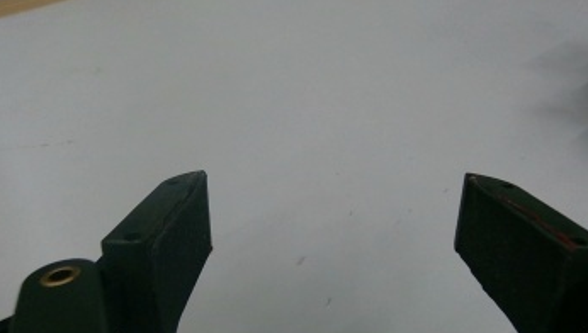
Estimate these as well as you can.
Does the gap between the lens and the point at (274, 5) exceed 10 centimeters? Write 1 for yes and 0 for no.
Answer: 1
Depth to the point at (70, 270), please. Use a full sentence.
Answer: From where the picture was taken, the point at (70, 270) is about 6.6 centimeters away.
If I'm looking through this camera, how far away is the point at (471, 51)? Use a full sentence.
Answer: The camera is separated from the point at (471, 51) by 28.1 centimeters.
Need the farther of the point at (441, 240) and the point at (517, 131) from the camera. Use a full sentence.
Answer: Comparing how far the point at (441, 240) and the point at (517, 131) are from the camera, the farther is the point at (517, 131).
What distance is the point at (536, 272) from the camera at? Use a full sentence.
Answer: The point at (536, 272) has a depth from the camera of 7.2 centimeters.
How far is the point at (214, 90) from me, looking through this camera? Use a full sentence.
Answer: The distance from the camera to the point at (214, 90) is 24.9 centimeters.
